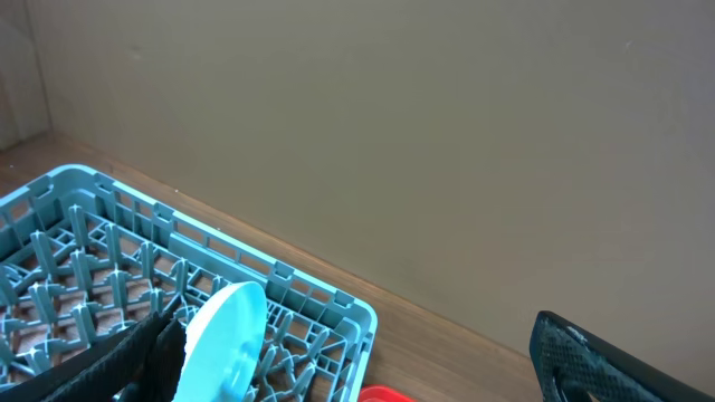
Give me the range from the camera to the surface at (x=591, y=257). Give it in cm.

51.3 centimetres

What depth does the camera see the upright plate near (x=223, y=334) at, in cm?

40.3 centimetres

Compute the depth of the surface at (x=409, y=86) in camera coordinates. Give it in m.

0.439 metres

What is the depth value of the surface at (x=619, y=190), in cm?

44.6 centimetres

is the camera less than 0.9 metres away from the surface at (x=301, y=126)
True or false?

true

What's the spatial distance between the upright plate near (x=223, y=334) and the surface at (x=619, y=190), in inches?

19.8 inches

